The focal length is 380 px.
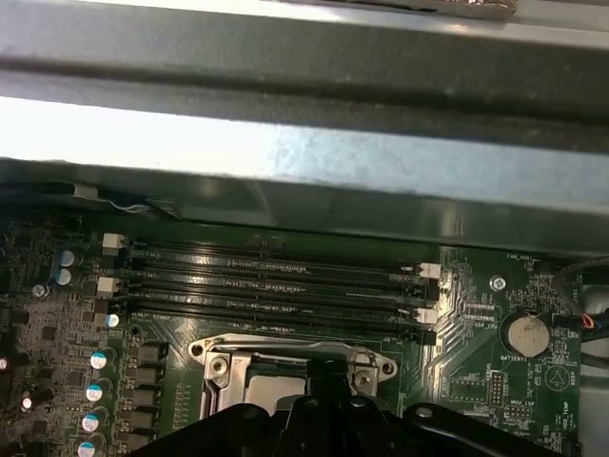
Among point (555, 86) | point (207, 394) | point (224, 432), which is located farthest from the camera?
point (207, 394)

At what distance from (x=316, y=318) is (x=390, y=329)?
0.037 metres

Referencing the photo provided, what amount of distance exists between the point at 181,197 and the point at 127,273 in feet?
0.186

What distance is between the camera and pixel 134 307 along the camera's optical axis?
0.185 metres

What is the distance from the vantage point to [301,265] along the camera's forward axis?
18.8 centimetres

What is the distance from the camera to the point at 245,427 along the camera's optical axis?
0.328 ft

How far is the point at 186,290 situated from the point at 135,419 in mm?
64

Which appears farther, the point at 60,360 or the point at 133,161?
the point at 60,360

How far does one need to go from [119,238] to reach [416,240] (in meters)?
0.142

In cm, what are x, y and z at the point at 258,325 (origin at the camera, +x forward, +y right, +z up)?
(18.6, -2.2, -4.5)

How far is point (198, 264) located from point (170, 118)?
0.503 ft

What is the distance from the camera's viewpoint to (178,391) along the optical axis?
0.602ft

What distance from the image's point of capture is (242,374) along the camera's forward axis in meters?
0.178

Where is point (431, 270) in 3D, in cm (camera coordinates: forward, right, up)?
(17.4, 6.0, -1.8)

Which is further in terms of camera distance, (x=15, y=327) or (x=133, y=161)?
(x=15, y=327)

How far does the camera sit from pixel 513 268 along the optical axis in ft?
0.622

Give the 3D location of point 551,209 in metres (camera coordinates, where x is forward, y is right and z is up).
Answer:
(0.043, 0.029, 0.003)

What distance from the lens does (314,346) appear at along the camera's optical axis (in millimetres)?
183

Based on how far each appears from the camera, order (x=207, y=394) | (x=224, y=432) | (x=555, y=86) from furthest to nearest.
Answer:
1. (x=207, y=394)
2. (x=224, y=432)
3. (x=555, y=86)

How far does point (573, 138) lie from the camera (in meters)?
0.042

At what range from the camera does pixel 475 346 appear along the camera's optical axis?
0.186 m

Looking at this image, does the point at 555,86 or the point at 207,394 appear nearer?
the point at 555,86
